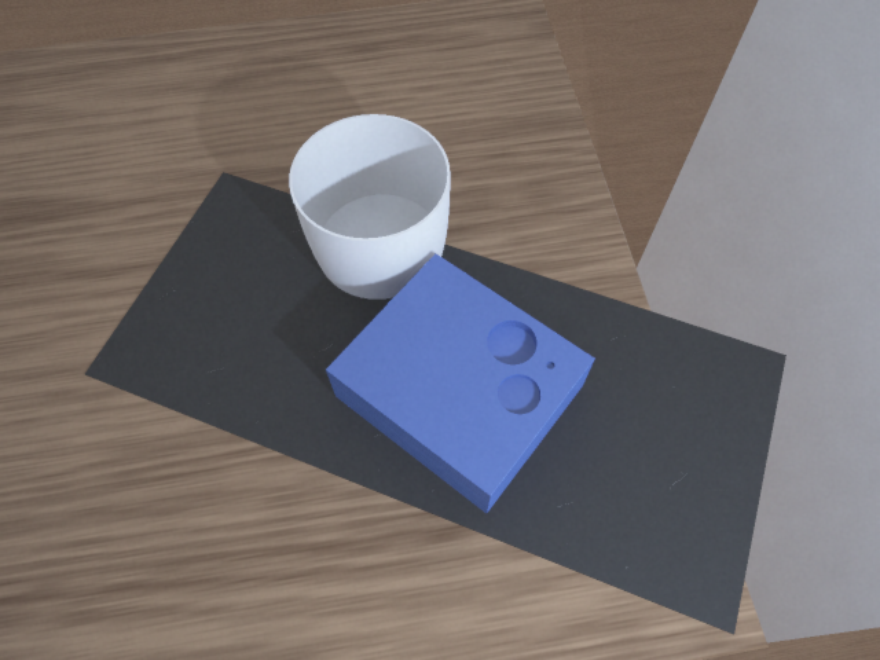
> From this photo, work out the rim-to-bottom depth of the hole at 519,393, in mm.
6
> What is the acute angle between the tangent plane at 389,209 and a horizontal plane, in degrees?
0
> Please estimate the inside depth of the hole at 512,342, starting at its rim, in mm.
11
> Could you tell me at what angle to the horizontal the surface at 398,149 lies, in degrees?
88
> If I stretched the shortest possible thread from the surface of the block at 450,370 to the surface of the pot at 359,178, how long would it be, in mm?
6
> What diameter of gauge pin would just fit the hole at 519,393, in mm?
34
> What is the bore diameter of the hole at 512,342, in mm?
41
